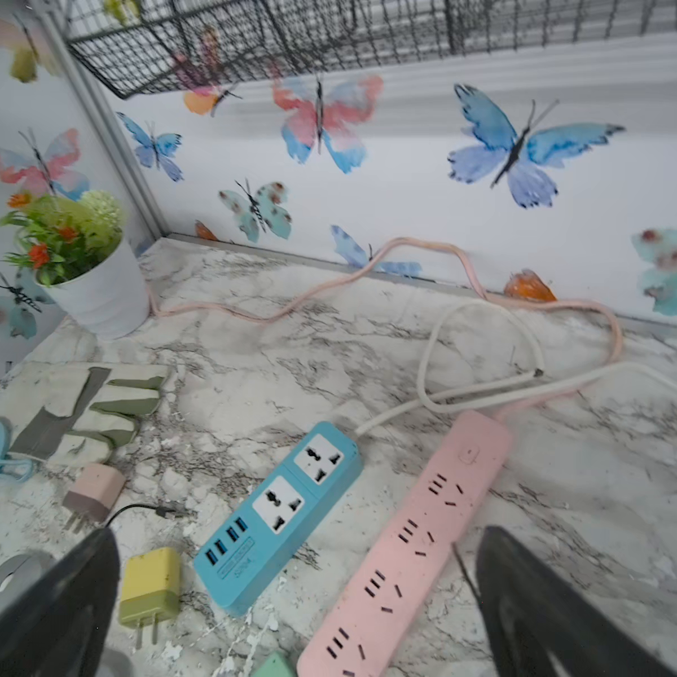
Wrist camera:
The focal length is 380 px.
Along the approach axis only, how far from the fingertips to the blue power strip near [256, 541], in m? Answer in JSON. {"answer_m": 0.138}
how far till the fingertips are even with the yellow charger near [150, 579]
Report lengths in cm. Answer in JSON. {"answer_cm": 12.7}
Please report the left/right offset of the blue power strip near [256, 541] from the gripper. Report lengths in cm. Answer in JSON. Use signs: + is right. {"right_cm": -2.6}
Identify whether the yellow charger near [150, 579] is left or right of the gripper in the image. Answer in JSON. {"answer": "left"}
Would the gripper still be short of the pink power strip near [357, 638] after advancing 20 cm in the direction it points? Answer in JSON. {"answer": false}
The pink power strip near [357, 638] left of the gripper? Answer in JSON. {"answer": false}
